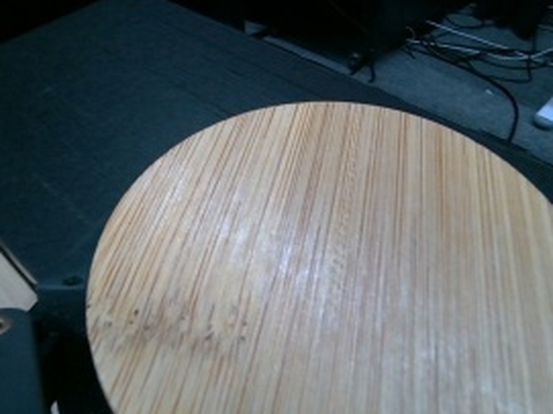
Can you tell how far pixel (x=531, y=107) is from the camera? A rough figure will do. About 145 centimetres from the camera.
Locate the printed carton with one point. I can't tell, because I don't see any printed carton.
How far into the scene is the round bamboo lid at (x=343, y=278), counting from the camera? A rough figure will do. Maybe 7 centimetres.
